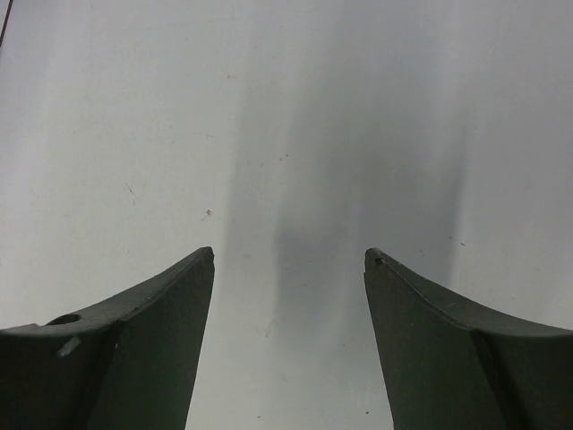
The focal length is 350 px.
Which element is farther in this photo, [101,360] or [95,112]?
[95,112]

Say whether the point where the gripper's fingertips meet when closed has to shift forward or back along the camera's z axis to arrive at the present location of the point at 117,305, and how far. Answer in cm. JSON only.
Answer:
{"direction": "back", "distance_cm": 6.3}

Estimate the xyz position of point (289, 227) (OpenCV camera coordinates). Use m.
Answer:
(0.002, 0.009, 0.196)

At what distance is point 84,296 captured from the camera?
0.259 metres

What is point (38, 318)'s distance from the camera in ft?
0.912

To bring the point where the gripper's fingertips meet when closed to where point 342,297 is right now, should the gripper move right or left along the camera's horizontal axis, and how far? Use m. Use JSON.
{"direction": "right", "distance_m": 0.031}

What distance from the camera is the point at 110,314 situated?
79 millimetres

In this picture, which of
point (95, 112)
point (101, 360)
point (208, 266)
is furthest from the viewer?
point (95, 112)

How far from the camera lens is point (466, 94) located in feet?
0.538

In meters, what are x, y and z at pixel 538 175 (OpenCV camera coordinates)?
(0.111, -0.016, 0.150)

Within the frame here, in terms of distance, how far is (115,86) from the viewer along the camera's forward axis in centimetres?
25.9

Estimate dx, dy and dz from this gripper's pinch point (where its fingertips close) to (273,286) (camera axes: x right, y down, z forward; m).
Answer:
(-0.006, 0.025, 0.048)

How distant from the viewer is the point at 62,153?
0.915 ft

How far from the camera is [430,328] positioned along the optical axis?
7.9 cm

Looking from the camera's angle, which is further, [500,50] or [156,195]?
[156,195]

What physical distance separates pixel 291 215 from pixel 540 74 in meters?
0.134

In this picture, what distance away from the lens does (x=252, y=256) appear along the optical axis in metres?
0.204

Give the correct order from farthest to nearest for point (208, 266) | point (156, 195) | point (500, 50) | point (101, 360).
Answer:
point (156, 195) → point (500, 50) → point (208, 266) → point (101, 360)

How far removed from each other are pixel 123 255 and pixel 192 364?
0.505 feet

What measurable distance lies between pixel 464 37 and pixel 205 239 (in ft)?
0.582

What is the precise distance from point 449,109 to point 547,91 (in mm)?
39

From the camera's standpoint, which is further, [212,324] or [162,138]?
[162,138]

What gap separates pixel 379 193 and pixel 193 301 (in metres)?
0.106

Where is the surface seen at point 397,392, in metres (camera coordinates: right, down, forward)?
(0.034, 0.054, 0.104)

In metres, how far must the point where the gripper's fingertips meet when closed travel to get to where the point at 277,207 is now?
0.054

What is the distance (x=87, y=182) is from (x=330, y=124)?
0.192 m

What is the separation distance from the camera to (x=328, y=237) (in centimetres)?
18.7
